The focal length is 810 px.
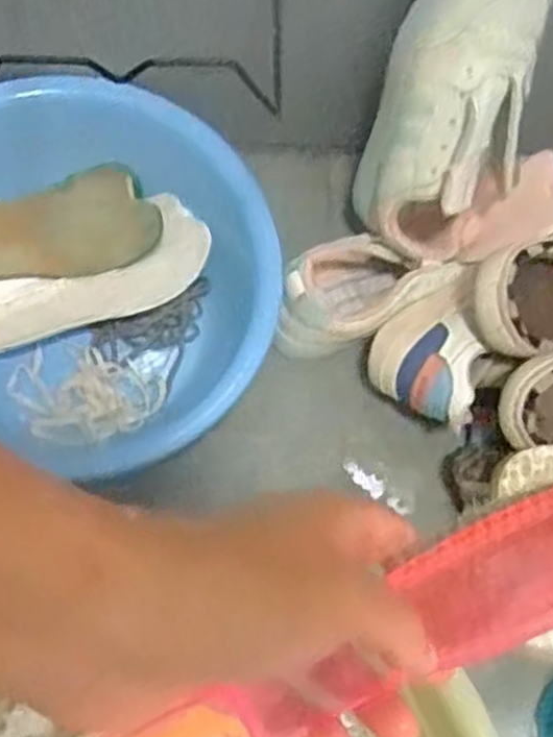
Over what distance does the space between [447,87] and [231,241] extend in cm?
22.4

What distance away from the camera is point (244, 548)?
18.1 centimetres

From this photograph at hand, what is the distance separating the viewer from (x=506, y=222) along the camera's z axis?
708 mm

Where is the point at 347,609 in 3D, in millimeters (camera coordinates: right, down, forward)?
(18, 60, 198)

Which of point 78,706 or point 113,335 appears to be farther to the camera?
point 113,335

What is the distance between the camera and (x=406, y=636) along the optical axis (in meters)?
0.222

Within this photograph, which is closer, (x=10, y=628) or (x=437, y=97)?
(x=10, y=628)

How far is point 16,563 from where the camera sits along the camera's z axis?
17.2 centimetres

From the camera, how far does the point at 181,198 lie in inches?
28.87

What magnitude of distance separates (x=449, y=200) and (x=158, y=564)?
49.1 cm

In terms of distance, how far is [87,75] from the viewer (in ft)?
2.217

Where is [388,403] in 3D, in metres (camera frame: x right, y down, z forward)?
(0.096, 0.031, 0.702)

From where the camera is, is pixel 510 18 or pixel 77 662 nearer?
pixel 77 662

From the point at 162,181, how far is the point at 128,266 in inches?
3.26

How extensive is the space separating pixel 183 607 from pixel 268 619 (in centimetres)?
2.1

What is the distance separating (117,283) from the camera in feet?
2.283

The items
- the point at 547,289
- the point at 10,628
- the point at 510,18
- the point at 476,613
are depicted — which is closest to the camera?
the point at 10,628

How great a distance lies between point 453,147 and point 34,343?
1.198 ft

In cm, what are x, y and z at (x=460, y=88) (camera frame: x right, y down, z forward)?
(12.9, -19.6, 59.4)

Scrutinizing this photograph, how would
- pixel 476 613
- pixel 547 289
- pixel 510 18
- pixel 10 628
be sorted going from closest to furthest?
1. pixel 10 628
2. pixel 476 613
3. pixel 510 18
4. pixel 547 289

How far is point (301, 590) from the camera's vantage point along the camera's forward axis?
18.6 cm

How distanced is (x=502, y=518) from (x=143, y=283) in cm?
48.6

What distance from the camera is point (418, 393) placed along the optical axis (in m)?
0.647
